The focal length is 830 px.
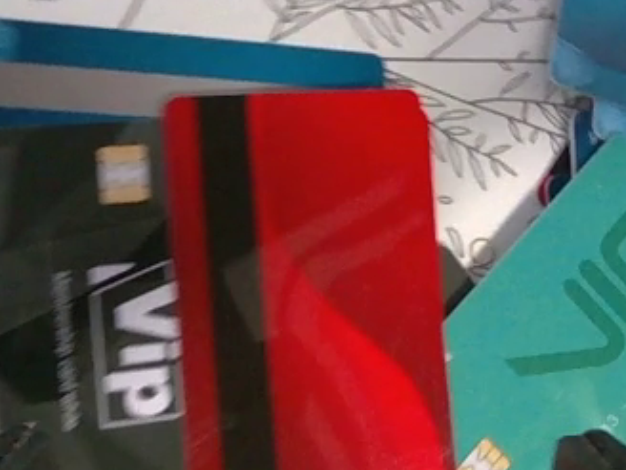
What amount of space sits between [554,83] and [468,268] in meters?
0.046

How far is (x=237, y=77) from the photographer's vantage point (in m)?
0.167

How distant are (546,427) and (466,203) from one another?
0.050 metres

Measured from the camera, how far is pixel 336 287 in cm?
16.8

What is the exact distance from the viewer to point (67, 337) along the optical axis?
156 millimetres

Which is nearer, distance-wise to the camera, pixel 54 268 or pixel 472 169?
pixel 54 268

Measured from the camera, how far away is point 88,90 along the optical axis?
15.9 centimetres

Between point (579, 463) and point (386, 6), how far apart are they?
0.384 ft

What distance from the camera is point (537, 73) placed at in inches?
7.35

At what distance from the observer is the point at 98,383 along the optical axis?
0.515ft

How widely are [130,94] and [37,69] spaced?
0.060 ft

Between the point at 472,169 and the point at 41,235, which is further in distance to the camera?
the point at 472,169

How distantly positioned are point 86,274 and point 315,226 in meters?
0.046

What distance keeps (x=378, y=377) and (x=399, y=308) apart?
0.014 m

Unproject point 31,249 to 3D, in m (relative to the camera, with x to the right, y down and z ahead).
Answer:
(-0.053, 0.003, 0.154)

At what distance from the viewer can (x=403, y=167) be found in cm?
17.3

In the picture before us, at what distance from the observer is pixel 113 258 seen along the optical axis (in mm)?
158

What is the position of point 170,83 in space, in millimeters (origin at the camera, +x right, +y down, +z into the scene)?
(-29, -30, 163)

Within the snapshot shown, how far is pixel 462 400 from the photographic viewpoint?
174 mm

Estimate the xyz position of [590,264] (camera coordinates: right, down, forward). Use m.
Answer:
(0.060, 0.006, 0.182)

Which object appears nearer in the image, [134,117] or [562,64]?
[134,117]
